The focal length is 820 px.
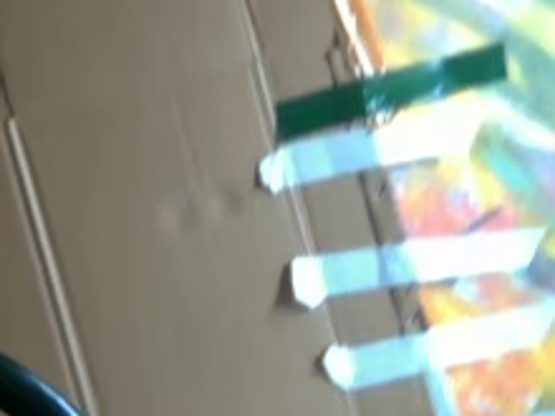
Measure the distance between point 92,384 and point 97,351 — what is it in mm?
38

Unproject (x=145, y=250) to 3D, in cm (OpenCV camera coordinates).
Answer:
(-15.1, 4.9, 92.5)

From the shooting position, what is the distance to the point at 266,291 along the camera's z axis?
0.961m

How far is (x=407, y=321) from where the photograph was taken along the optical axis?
39.84 inches

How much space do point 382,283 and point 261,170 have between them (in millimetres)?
199

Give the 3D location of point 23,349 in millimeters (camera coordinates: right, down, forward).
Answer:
(-283, 157, 879)

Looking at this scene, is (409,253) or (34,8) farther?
(409,253)

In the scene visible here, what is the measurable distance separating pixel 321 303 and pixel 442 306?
0.156 meters

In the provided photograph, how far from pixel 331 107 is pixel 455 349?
329mm

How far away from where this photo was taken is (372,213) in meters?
1.012

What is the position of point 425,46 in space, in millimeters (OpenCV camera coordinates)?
(174, -193, 1062)

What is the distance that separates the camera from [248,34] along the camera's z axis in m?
0.987

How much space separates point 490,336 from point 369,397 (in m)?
0.176

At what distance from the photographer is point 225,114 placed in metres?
0.968

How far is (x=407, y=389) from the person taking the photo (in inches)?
39.50

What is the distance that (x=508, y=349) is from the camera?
1056 mm

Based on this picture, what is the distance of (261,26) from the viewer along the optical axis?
3.258ft

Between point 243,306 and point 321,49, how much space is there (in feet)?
1.045

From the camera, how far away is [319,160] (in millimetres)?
997

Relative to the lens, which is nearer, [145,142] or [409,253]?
[145,142]

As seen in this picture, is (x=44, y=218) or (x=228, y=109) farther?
(x=228, y=109)
